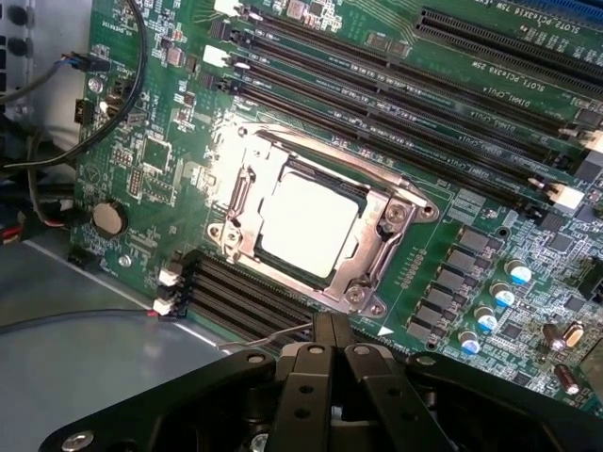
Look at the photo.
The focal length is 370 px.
> Judging from the image, how far is the surface at x=574, y=81 from the surface at x=521, y=89 in m? Number only.
0.017
> The surface at x=574, y=81 or the surface at x=463, y=344, which one's closer?
surface at x=574, y=81
> Compute the depth of the surface at x=340, y=249 in camera coordinates. (Unit: m) Number only.
0.175
